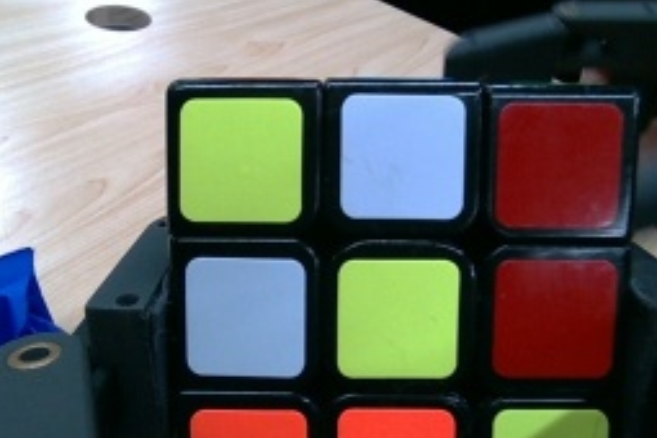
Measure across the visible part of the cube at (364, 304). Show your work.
True size ≈ 6.2 cm
Endpoints: (171, 304), (622, 304)
Size in pixels = 622 - 171 = 451 px
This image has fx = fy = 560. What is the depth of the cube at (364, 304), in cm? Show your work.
Depth = focal length × true size / size in pixels = 560 × 6.2 / 451 = 7.7 cm
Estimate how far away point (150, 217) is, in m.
0.278
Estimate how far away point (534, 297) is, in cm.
7.5
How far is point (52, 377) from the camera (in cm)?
6.6
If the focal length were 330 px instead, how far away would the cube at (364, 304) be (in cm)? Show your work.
Depth = focal length × true size / size in pixels = 330 × 6.2 / 451 = 4.5 cm
